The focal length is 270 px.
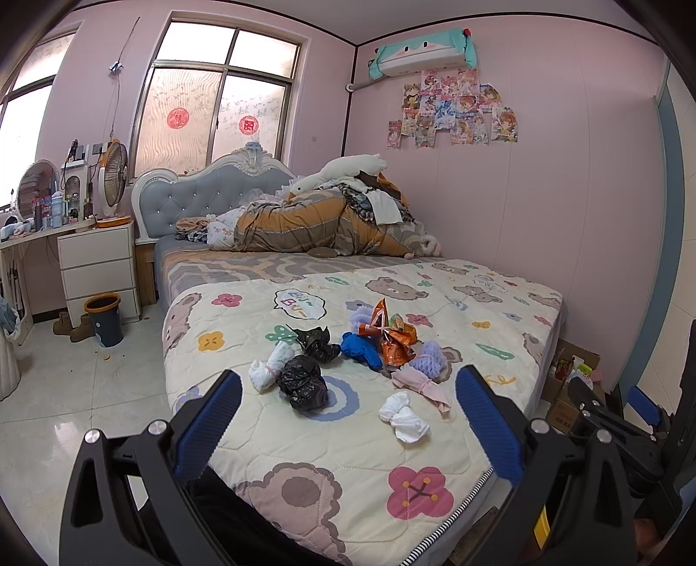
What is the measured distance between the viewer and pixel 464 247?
187.5 cm

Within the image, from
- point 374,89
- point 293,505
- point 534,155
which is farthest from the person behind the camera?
point 374,89

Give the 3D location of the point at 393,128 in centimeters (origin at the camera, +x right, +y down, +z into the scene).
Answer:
(41.7, -156.5, 212.2)

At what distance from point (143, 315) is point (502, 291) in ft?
7.75

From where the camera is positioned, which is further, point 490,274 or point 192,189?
point 192,189

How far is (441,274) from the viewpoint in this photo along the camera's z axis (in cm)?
137.9

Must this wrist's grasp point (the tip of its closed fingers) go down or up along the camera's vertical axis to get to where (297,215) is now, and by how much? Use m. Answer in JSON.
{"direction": "up", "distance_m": 0.502}

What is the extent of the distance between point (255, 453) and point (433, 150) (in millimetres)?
2288

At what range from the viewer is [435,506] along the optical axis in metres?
0.23

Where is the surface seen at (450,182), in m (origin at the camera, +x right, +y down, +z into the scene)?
(0.803, -0.891, 1.855)

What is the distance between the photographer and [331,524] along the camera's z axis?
0.20 meters

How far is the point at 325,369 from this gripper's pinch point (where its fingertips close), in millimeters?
352

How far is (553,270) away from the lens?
1.38 meters

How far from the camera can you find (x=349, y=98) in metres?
2.42

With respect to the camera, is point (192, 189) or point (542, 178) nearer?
point (542, 178)

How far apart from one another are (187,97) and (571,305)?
11.038ft

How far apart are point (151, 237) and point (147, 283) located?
37.7cm

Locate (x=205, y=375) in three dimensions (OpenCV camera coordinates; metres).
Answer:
(-0.253, 0.139, 0.414)

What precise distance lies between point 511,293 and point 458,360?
86.5cm

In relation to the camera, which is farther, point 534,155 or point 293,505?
point 534,155

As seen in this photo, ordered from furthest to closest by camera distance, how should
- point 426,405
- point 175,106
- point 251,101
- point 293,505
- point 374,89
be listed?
1. point 374,89
2. point 251,101
3. point 175,106
4. point 426,405
5. point 293,505

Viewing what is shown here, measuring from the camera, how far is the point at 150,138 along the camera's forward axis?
1.45 metres

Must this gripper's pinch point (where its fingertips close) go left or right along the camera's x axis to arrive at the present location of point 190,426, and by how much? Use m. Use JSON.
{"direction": "left", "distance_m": 0.052}

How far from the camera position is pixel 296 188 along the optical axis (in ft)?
5.87

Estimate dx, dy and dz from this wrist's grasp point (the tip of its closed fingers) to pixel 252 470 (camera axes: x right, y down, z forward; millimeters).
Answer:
(-114, 173, 126)

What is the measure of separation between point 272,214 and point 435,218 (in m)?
1.28

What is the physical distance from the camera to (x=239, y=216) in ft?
4.69
